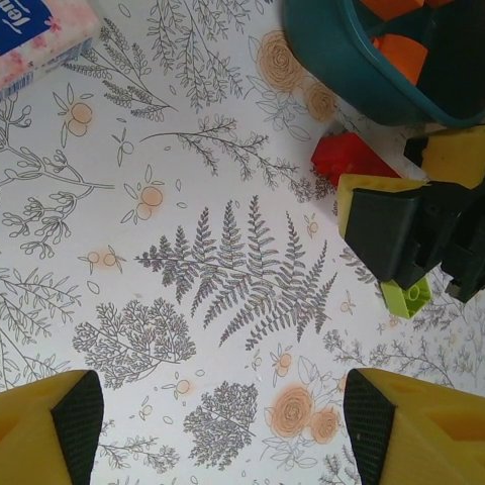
Q1. Is a left pan the correct fix for the orange brick at (406, 55) being off-centre?
[A] no
[B] yes
A1. [A]

Q2. Which direction, right or left, do you sweep the orange brick at (406, 55) to get it farther from the gripper, as the camera sees it?
[A] left
[B] right
A2. [B]

Q3. With the gripper at the image centre, which of its sides is more likely to bump the floral table cover at (129, 224), left or right?
[A] right
[B] left
A3. [B]

Q4. Is the right half of the image free of the part of the floral table cover at (129, 224)?
[A] no
[B] yes
A4. [B]

